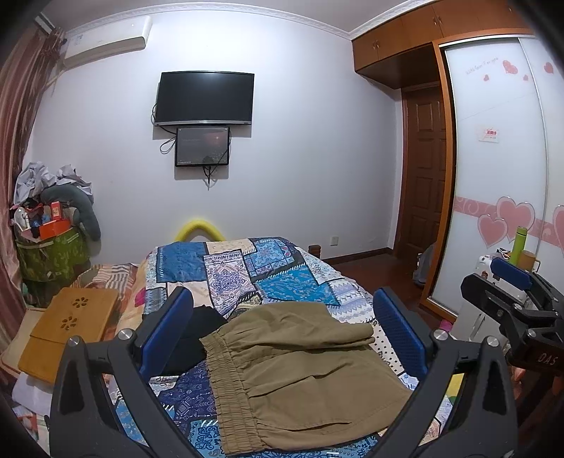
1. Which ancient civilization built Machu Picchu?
The Inca
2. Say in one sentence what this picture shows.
A bedroom seen past black robot arms or grippers, with clothing laid out on a patterned bed.
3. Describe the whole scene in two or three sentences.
A khaki garment and a black one lie on a bed with a mostly blue and white patchwork cover, with black mechanical arms in the foreground. Two dark screens are mounted one above the other on the pale far wall, with an air conditioner up to the left. On the right are a wardrobe with pink hearts on its white sliding doors and a brown wooden door.
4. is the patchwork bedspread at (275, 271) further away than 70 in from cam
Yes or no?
No
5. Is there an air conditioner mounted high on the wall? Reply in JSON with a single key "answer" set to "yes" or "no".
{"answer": "yes"}
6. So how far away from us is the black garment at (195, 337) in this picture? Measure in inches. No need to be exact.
20 in
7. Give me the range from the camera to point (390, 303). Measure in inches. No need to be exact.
4 in
